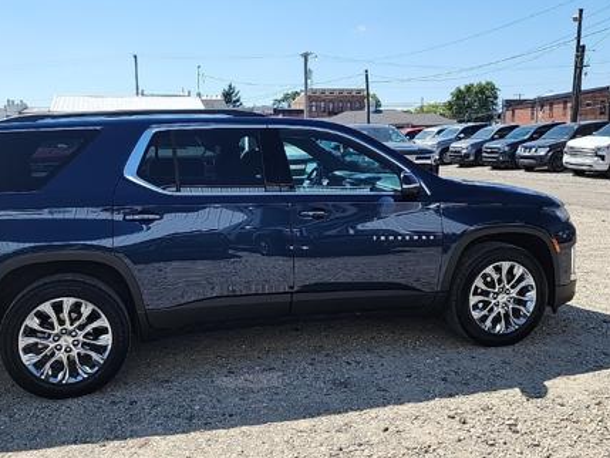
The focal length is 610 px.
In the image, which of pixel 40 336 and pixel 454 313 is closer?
pixel 40 336

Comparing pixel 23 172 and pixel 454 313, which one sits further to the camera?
pixel 454 313

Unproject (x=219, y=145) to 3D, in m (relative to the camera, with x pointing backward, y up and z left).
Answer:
(-4.06, 0.56, 0.57)

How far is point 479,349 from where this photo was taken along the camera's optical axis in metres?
4.60

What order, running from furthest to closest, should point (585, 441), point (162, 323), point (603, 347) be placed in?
point (603, 347) → point (162, 323) → point (585, 441)

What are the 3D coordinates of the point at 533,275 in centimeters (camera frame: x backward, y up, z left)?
(-466, -34, -168)

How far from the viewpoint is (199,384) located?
397 centimetres

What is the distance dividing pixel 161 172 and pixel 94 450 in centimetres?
170

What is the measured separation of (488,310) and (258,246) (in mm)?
1827

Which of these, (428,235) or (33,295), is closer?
(33,295)

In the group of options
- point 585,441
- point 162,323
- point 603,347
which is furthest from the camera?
point 603,347

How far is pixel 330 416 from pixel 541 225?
86.7 inches

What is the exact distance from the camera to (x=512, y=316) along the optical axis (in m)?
4.66

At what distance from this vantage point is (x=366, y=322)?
16.9 feet

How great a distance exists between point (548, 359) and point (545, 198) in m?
1.20

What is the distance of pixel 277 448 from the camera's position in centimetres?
322

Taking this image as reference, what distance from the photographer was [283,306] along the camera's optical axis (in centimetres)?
412

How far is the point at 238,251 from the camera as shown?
12.9 ft

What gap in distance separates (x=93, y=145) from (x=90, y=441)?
1784 millimetres

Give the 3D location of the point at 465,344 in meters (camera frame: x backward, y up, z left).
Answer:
(-4.67, -0.86, -1.19)

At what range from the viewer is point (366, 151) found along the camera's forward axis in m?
4.36

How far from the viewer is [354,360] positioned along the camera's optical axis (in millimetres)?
4354

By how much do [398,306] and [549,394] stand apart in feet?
3.63
